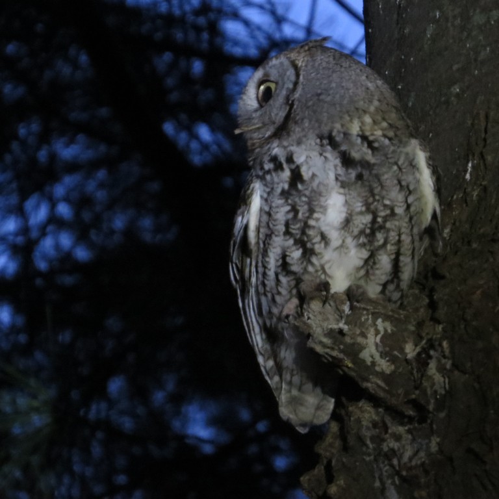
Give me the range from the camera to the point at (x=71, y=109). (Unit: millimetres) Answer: It's roughly 681 millimetres from the lens.
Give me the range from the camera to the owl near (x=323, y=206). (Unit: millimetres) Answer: It's roughly 523 millimetres from the lens.
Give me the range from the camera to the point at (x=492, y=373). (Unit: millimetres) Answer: It's roughly 433 millimetres from the lens.
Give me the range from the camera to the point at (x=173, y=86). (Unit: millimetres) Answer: It's roughly 693 millimetres from the lens.
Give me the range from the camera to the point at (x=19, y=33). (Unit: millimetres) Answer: It's roughly 683 millimetres from the lens.
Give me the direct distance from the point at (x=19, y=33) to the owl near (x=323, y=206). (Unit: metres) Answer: About 0.284 metres apart.
